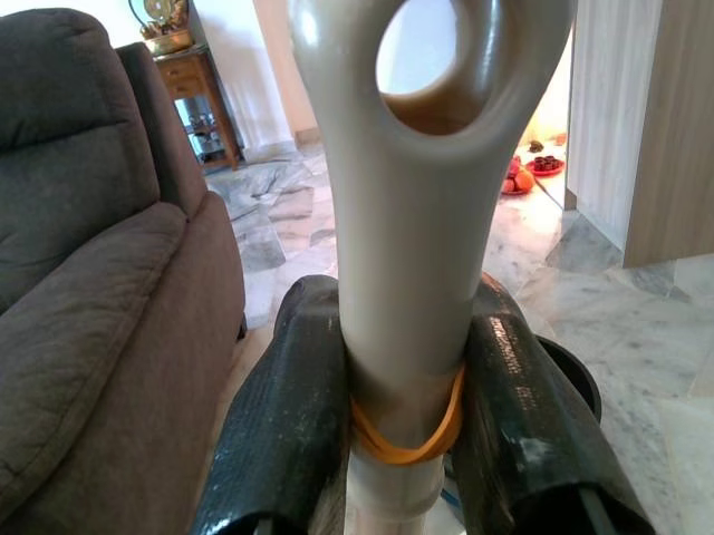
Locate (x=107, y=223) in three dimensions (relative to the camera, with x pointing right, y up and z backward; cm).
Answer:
(-50.9, 8.5, -91.7)

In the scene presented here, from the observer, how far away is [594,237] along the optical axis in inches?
57.93

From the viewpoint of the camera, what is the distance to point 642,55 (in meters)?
1.064

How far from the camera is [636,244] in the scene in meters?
1.274

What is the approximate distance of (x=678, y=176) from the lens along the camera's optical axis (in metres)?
1.162

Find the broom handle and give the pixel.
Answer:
[407, 223]

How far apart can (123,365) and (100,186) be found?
0.416 metres

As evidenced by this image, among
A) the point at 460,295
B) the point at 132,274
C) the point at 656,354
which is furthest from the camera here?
the point at 656,354

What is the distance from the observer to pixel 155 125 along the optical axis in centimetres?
101.2

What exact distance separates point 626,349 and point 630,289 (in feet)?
0.804

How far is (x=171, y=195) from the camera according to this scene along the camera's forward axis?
40.22 inches

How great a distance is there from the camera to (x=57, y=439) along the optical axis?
1.700 ft

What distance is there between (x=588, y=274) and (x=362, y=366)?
1.425 metres

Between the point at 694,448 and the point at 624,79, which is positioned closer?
the point at 694,448

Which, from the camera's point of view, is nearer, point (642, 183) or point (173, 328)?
point (173, 328)

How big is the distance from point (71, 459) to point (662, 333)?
1.202m

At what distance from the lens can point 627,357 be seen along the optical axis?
1050mm

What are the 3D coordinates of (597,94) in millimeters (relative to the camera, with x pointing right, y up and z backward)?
(682, 493, -1304)
